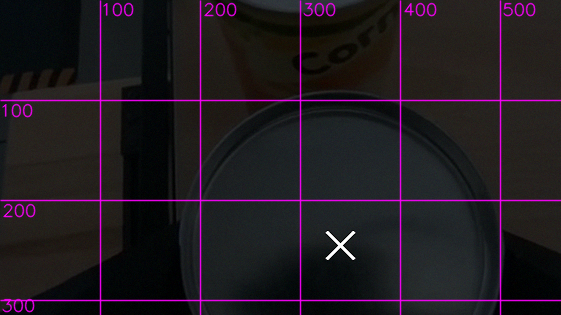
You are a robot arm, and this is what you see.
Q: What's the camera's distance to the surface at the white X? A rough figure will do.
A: Approximately 9 centimeters
